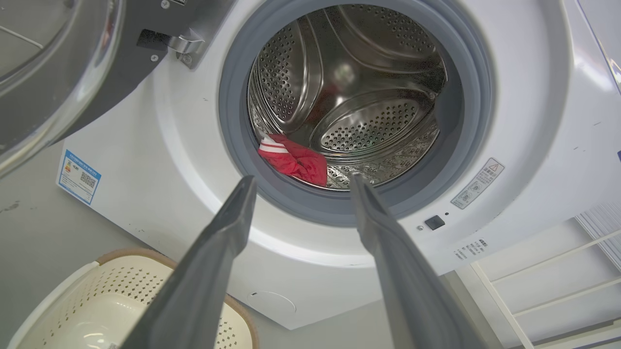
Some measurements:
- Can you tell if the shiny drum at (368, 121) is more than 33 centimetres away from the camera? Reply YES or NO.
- YES
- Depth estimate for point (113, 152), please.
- roughly 37 centimetres
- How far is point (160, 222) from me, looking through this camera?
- roughly 44 centimetres
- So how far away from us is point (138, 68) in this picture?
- roughly 24 centimetres
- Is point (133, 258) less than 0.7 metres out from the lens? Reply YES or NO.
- YES
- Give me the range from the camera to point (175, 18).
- roughly 22 centimetres
